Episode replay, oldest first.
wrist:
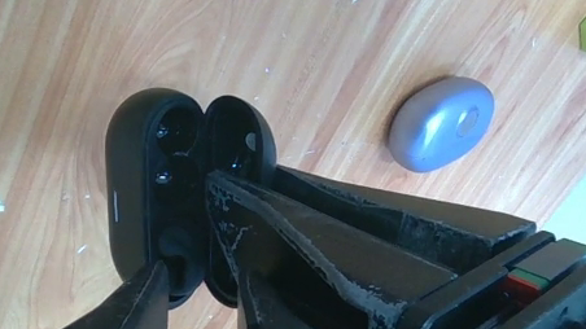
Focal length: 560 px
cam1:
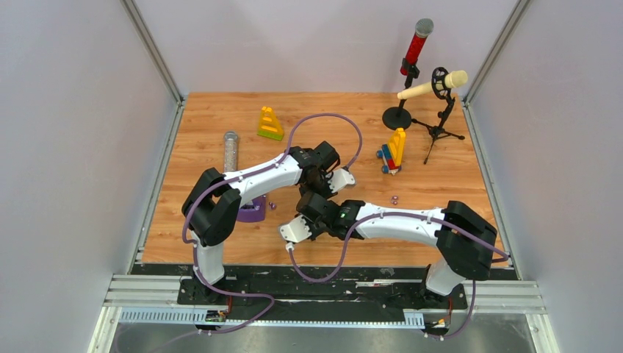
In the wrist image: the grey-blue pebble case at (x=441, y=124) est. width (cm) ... 6
